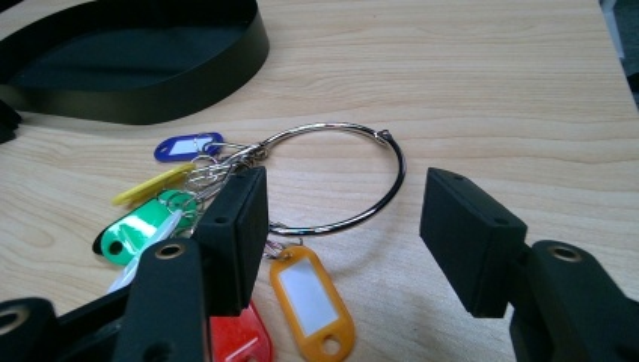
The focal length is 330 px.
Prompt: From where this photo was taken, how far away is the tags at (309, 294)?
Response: 127 millimetres

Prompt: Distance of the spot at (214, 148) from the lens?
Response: 194 millimetres

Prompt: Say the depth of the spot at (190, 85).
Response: 217 millimetres

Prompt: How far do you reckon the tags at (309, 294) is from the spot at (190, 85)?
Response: 163 millimetres

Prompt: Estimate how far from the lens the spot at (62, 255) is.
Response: 169 millimetres

